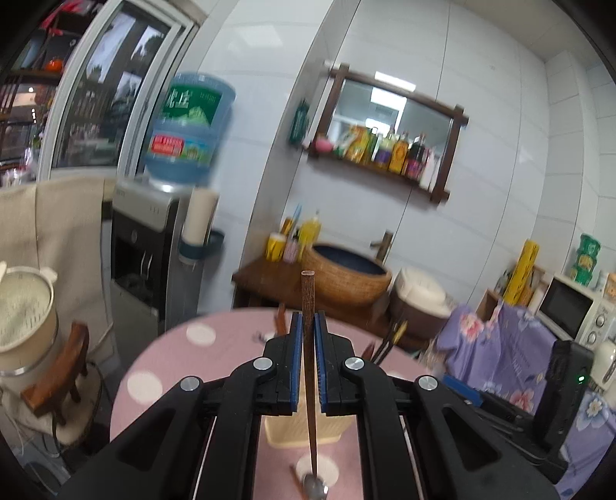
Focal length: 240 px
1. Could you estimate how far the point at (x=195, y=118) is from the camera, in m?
I'd estimate 0.587 m.
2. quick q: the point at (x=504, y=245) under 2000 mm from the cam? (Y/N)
Y.
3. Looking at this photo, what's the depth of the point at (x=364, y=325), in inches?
That's 31.1 in.
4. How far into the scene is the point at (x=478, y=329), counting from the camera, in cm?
Around 72.9 cm.
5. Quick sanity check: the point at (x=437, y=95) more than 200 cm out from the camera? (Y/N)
N.
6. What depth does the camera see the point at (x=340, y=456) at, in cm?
I'd say 29.6 cm.
